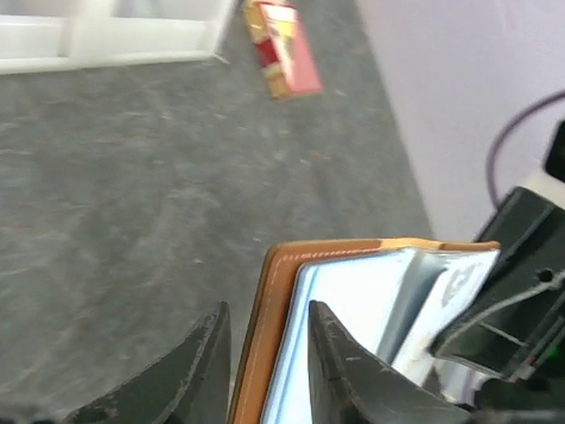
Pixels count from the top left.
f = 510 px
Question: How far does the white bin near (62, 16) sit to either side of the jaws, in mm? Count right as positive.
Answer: -110

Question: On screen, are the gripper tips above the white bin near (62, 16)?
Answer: no

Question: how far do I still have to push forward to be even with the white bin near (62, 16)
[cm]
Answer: 19

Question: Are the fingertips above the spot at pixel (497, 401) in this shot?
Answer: yes

